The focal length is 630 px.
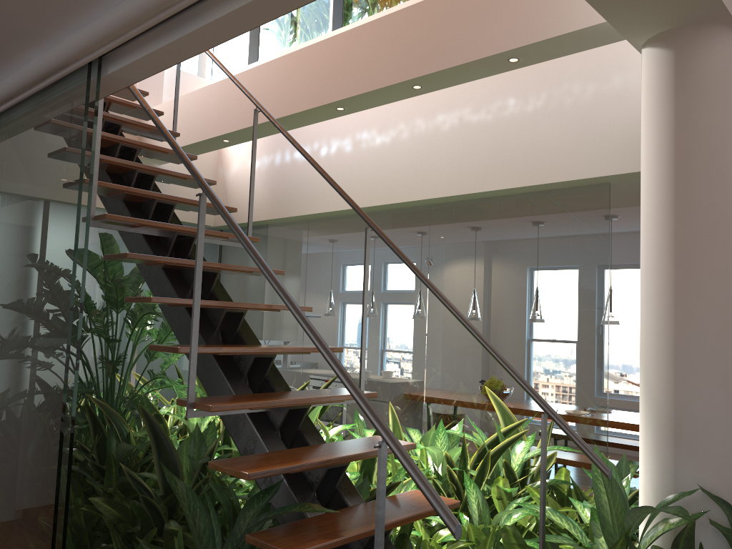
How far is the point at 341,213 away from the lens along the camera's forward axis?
4717mm

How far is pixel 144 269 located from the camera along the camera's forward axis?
9.10 ft

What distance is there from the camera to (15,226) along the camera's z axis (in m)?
2.48

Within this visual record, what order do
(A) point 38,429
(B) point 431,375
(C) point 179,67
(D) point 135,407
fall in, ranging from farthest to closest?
(B) point 431,375 → (C) point 179,67 → (D) point 135,407 → (A) point 38,429

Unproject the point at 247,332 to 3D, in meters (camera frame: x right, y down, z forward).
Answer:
(-0.49, 0.24, 2.62)

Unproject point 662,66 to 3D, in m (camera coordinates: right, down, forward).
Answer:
(1.09, -0.77, 2.34)

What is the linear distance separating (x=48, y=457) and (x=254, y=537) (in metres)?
0.83

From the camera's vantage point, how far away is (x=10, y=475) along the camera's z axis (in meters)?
2.30

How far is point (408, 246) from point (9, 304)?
253 centimetres

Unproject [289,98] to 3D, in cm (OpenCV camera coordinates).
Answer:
(-47, -108, 389)

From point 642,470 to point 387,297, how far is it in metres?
2.33

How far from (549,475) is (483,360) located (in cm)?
81

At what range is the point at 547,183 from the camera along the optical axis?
11.5ft

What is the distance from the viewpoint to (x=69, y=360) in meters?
2.13

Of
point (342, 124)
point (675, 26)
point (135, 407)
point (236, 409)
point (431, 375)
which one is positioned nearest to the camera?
point (236, 409)

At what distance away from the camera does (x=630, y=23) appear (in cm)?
230

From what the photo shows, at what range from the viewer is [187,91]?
5.73m

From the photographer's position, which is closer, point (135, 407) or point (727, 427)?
point (727, 427)

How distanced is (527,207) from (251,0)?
8.08 ft

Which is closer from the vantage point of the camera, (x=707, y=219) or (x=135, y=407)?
(x=707, y=219)

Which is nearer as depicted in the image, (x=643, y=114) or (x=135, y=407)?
(x=643, y=114)

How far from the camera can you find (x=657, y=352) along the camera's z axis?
2.27m

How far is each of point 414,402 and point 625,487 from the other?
1.75 m
